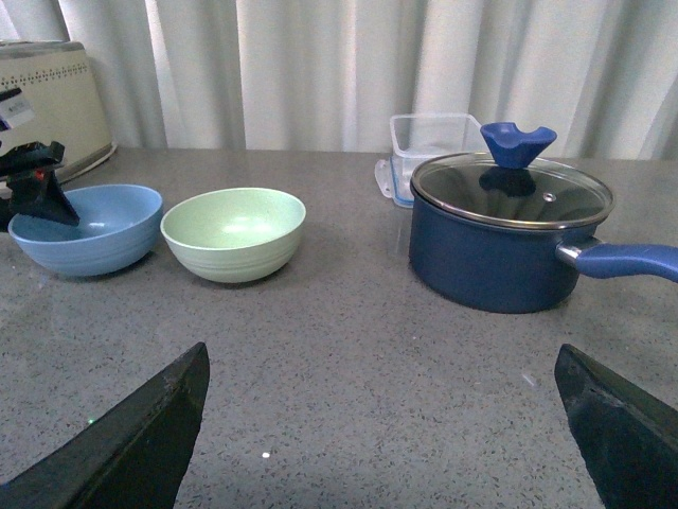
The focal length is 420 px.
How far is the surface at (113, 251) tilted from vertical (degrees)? 17 deg
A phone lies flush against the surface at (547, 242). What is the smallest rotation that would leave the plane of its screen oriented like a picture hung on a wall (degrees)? 2 deg
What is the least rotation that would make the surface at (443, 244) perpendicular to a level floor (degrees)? 4 deg
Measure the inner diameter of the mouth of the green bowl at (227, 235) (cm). 12.8 centimeters
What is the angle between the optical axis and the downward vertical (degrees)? 60 deg
